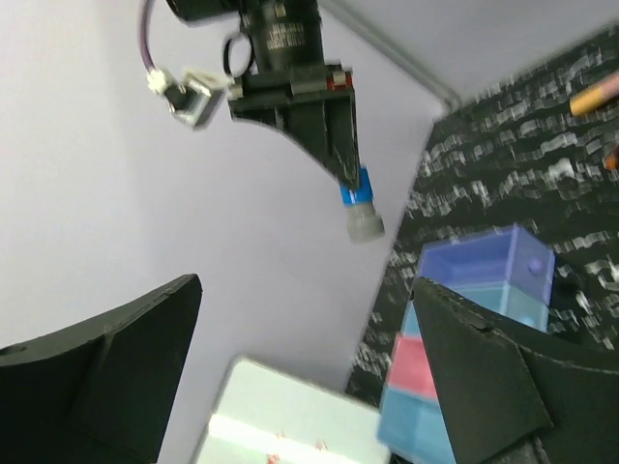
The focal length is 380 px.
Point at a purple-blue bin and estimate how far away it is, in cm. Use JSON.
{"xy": [443, 265], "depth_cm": 61.5}
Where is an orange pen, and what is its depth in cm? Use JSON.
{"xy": [604, 91], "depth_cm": 51.0}
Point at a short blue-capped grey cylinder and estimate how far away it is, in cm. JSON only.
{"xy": [366, 226], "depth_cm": 32.1}
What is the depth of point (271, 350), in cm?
69.4
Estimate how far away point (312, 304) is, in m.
0.74
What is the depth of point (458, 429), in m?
0.11
